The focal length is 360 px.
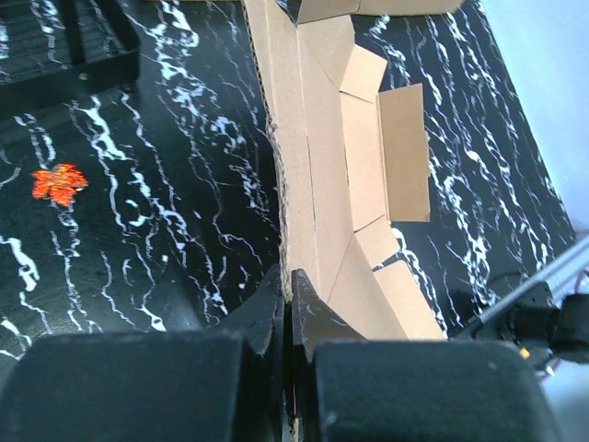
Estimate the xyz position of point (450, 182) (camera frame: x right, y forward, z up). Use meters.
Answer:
(0.247, 0.572, 0.066)

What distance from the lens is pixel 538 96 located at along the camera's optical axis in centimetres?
68.4

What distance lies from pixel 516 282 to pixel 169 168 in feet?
1.879

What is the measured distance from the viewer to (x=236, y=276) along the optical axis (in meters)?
0.414

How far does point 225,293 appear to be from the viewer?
1.331 ft

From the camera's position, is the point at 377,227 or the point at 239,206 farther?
the point at 377,227

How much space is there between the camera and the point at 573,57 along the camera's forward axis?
2.058 ft

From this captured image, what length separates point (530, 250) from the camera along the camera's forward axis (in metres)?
0.625

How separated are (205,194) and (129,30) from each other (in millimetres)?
179

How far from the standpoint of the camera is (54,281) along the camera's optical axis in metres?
0.342

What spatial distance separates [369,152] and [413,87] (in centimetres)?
9.7

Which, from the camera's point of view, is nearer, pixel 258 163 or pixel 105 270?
pixel 105 270

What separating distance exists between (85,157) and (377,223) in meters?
0.363

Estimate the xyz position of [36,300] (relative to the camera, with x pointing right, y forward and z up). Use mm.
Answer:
(-245, 334, -72)

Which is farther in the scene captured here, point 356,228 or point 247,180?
point 356,228

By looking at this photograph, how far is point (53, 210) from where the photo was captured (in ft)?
1.149

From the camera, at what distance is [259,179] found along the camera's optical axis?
44.2 centimetres

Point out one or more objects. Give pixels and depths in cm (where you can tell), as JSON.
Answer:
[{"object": "paper box", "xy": [322, 157]}, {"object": "orange leaf", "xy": [59, 181], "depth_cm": 35.3}]
